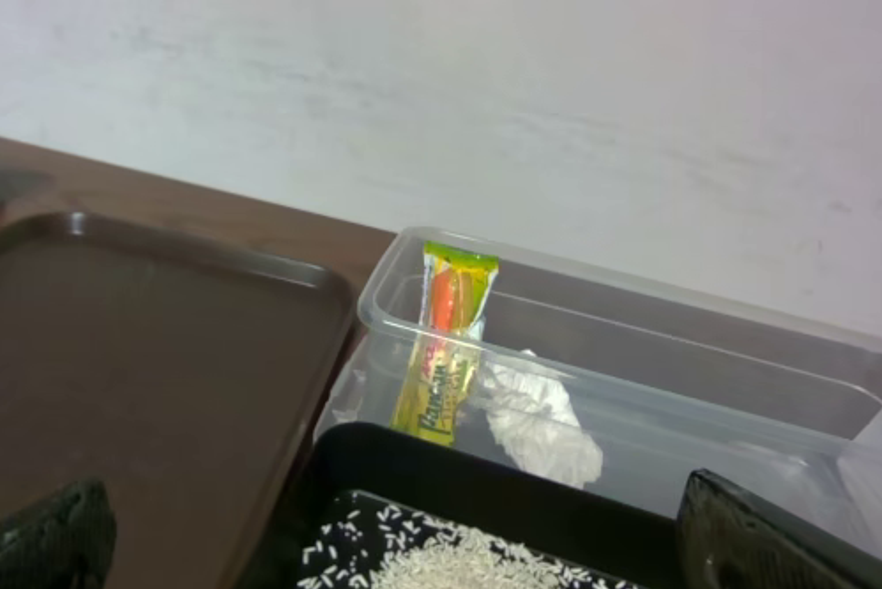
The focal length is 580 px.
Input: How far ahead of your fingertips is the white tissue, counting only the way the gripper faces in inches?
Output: 7.9
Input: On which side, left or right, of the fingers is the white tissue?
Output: right
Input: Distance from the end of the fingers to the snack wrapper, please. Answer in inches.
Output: 10.5
